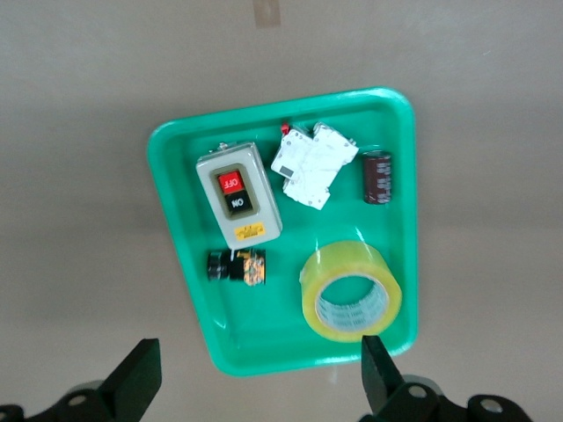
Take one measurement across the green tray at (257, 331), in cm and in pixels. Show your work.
Physical size ~ 26.0 cm
Opposite edges: (178, 253), (415, 216)
Size in the image = sqrt((415 - 178)**2 + (253 - 216)**2) = 240 px
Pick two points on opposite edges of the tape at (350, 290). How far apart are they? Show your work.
Physical size ~ 10.7 cm
Opposite edges: (304, 313), (389, 270)
Size in the image = sqrt((389 - 304)**2 + (313 - 270)**2) = 95 px
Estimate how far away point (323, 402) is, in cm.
51.1
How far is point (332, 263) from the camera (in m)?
0.374
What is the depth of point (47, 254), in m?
0.411
